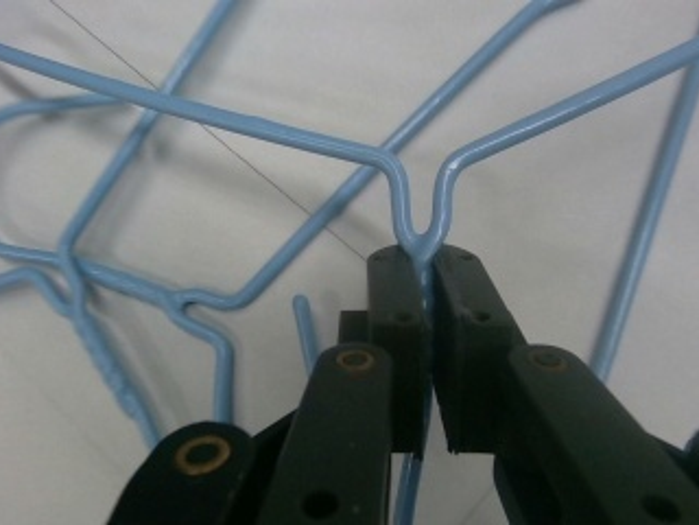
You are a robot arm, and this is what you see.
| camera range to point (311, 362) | 13.6 cm |
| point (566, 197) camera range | 13.3 cm |
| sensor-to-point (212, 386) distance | 14.1 cm |
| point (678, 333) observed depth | 12.4 cm |
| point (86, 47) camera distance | 16.1 cm |
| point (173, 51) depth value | 15.7 cm |
